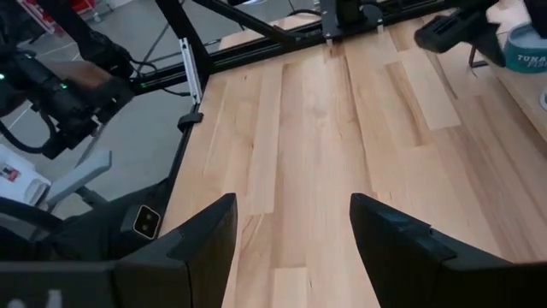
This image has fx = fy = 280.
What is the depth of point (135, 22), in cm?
411.1
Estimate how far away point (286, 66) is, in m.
0.627
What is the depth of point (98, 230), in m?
0.744
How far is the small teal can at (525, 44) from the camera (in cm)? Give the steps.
Real size ≈ 6.4 cm
Edge pixels: (525, 24), (525, 73)
Apparent size = 73 - 24 = 49 px
Distance = focal length * real size / apparent size = 280 * 6.4 / 49 = 36.6 cm
